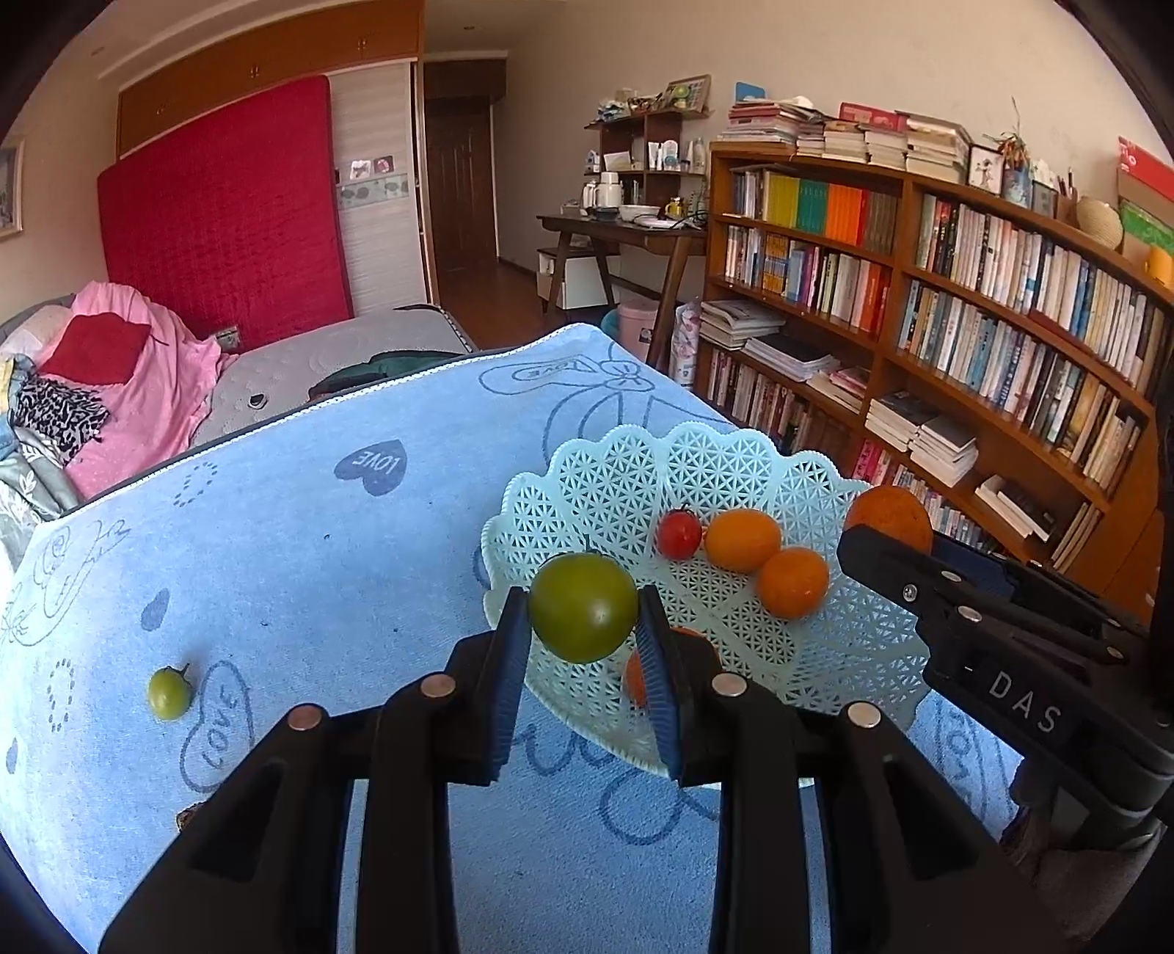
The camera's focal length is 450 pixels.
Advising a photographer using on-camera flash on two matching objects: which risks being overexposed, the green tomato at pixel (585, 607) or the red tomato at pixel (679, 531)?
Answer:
the green tomato
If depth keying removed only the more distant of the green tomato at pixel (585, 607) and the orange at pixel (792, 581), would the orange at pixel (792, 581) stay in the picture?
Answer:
no
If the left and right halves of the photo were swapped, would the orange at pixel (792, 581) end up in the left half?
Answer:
yes
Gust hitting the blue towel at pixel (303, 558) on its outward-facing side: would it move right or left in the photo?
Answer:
right
